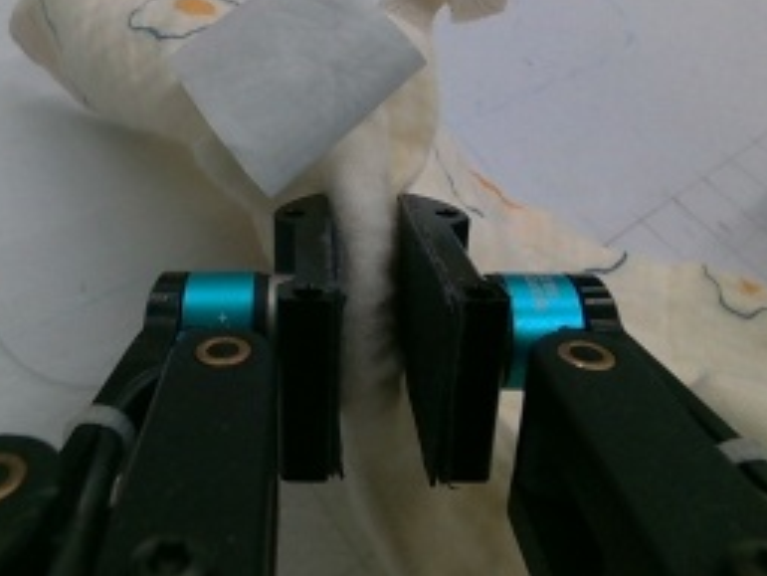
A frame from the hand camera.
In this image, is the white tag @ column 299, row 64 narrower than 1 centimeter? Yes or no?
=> No.
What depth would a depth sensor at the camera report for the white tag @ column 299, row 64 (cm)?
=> Approximately 10.8 centimeters.
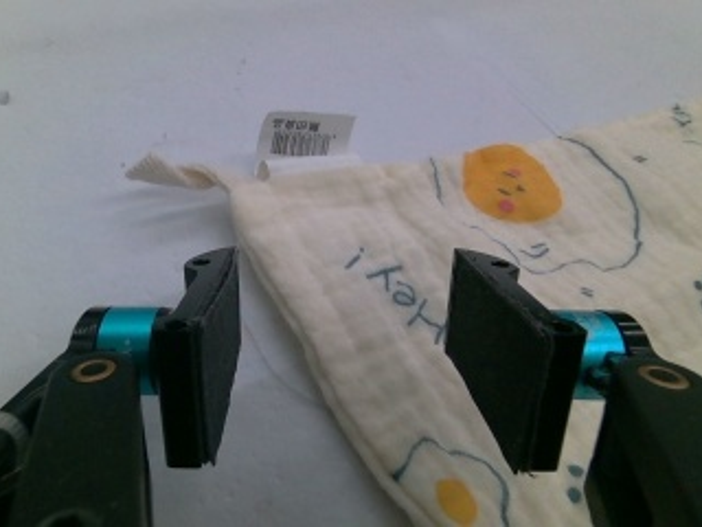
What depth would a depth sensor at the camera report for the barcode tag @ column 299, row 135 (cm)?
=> Approximately 15.7 centimeters.
